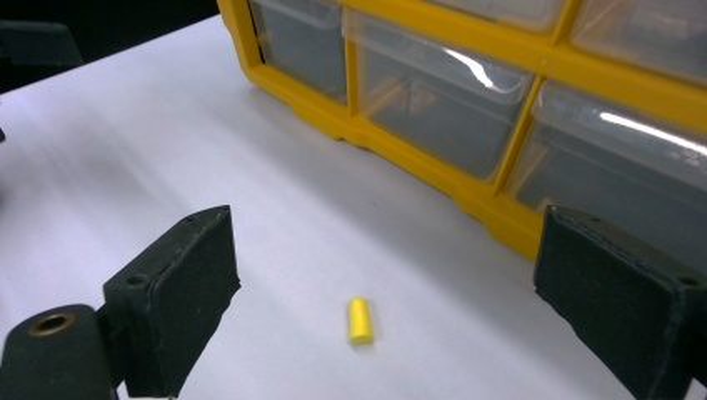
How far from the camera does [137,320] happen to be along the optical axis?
2.43 inches

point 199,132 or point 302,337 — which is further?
point 199,132

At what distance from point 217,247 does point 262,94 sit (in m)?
0.285

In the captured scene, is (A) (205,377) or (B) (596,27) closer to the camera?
(B) (596,27)

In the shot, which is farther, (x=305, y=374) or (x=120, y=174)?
(x=120, y=174)

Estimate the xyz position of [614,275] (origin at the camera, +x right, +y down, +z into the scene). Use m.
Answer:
(0.054, 0.015, 0.073)

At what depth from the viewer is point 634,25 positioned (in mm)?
128

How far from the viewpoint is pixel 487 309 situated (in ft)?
0.650

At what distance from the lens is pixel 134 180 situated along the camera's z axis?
0.273 m

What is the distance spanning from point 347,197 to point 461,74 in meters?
0.113

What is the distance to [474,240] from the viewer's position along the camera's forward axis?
8.94 inches

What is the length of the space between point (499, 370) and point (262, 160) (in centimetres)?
21.1

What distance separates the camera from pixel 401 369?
7.08 inches

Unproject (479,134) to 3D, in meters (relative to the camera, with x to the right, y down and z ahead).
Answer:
(0.073, -0.038, 0.206)

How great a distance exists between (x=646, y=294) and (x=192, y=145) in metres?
0.303

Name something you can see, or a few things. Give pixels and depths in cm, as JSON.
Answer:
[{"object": "small yellow cylindrical pellet", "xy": [359, 320], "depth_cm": 18.6}]

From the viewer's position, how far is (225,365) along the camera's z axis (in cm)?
18.4

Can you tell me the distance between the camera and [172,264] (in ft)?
0.225
